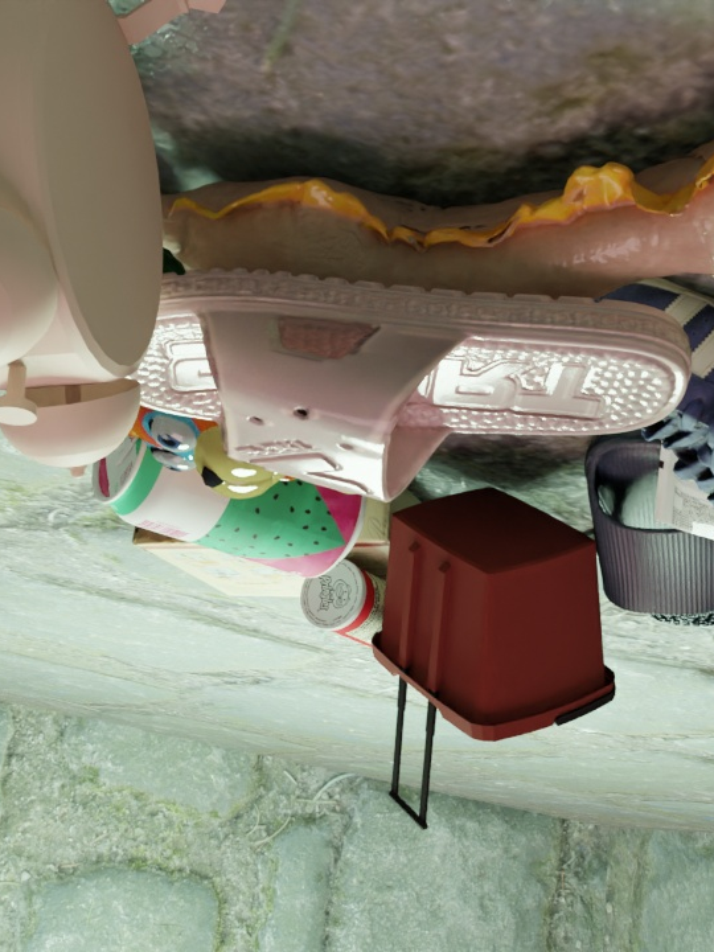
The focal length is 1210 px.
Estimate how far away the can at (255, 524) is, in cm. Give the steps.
Edges: (94, 473), (357, 542)
Physical size parallel to the image plane: about 17.5 cm
Size in pixels = sqrt((357 - 94)^2 + (542 - 473)^2) = 272 px
Depth = focal length * physical size / size in pixels = 1210 * 17.5 / 272 = 77.8 cm
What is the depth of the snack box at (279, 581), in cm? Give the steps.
Edges: (132, 543), (418, 503)
Physical size parallel to the image plane: about 22.3 cm
Size in pixels = sqrt((418 - 132)^2 + (543 - 503)^2) = 289 px
Depth = focal length * physical size / size in pixels = 1210 * 22.3 / 289 = 93.4 cm
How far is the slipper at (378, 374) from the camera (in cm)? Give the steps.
Edges: (136, 366), (669, 412)
Physical size parallel to the image plane: about 21.5 cm
Size in pixels = sqrt((669 - 136)^2 + (412 - 366)^2) = 535 px
Depth = focal length * physical size / size in pixels = 1210 * 21.5 / 535 = 48.6 cm
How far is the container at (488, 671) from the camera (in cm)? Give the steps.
Edges: (426, 501), (424, 826)
Physical size parallel to the image plane: about 21.8 cm
Size in pixels = sqrt((426 - 424)^2 + (826 - 501)^2) = 325 px
Depth = focal length * physical size / size in pixels = 1210 * 21.8 / 325 = 81.2 cm
